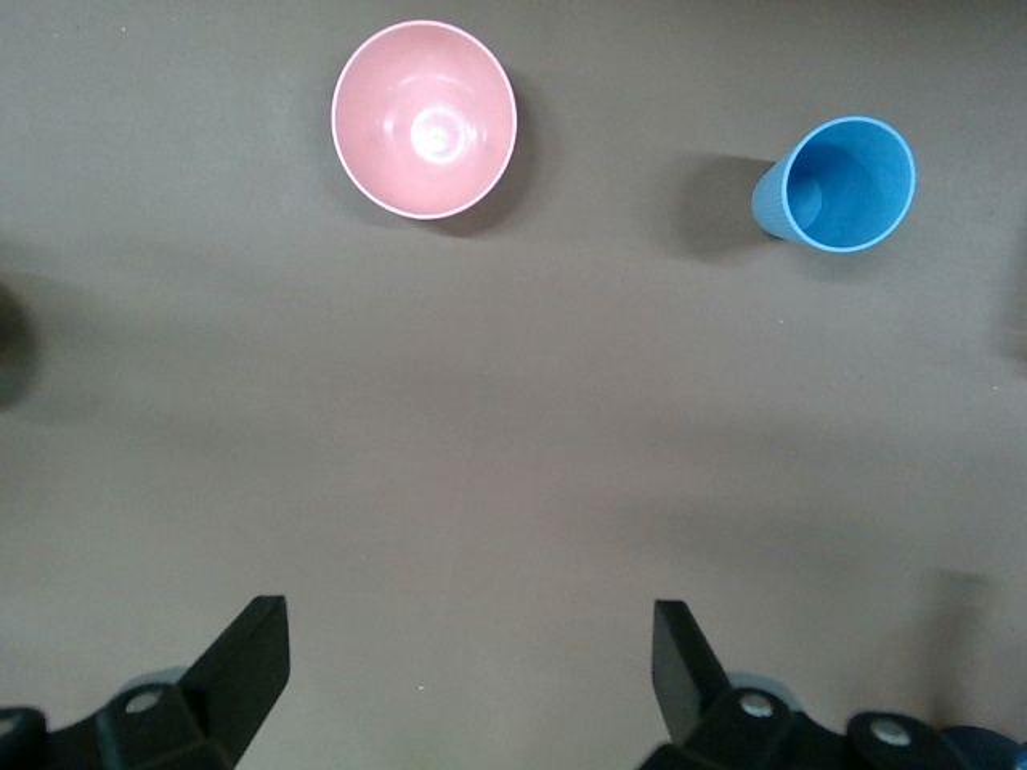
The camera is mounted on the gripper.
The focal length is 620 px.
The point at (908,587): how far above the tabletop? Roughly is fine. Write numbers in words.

Zero millimetres.

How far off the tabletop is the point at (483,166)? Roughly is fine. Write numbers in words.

Twenty-seven millimetres.

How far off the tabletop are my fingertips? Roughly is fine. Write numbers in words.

Three hundred seventy-seven millimetres.

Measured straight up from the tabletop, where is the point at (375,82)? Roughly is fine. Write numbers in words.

Thirty-six millimetres.

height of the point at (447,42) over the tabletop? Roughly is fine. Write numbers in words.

Forty-two millimetres.

